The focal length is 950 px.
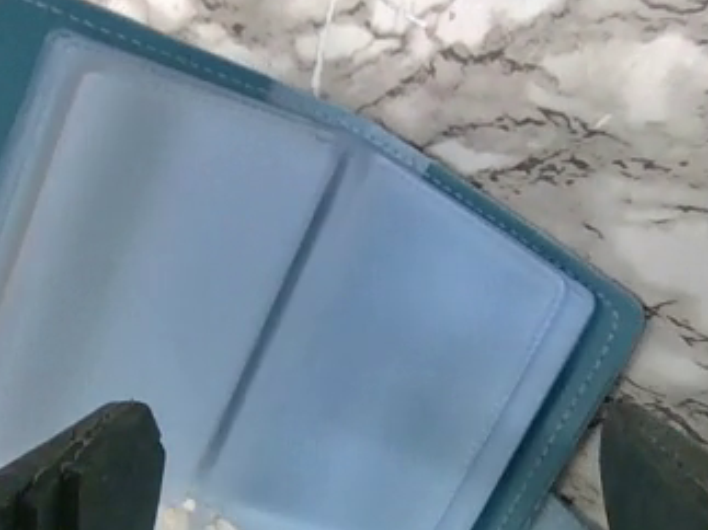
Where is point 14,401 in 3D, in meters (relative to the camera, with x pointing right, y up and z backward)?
(-0.069, -0.028, -0.196)

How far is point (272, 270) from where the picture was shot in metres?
0.201

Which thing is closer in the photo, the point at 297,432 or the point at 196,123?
the point at 196,123

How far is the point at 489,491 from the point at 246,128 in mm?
86

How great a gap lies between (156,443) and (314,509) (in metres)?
0.071

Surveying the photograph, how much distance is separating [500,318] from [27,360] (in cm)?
9.5

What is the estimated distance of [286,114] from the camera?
0.194 meters

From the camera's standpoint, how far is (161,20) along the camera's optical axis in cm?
27.3

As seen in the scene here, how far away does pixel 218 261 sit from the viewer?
0.197 m

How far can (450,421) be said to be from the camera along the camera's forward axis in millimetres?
190

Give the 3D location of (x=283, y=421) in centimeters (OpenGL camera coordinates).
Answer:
(-1.5, -3.5, -21.1)

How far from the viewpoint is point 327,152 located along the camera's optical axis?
0.646 feet

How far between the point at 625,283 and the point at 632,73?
3.9 centimetres

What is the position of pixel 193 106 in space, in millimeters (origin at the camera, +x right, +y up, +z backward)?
(-30, 30, -186)

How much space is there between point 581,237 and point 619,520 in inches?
2.52

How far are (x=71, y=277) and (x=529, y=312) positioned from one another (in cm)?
9.0

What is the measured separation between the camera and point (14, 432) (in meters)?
0.197

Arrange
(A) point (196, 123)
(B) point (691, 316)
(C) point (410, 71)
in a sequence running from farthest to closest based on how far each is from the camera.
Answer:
1. (C) point (410, 71)
2. (A) point (196, 123)
3. (B) point (691, 316)

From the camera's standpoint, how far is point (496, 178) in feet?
0.641

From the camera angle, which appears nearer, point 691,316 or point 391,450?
point 691,316

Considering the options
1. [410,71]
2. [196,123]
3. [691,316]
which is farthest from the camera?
[410,71]

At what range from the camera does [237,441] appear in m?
0.213

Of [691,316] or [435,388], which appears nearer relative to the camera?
[691,316]
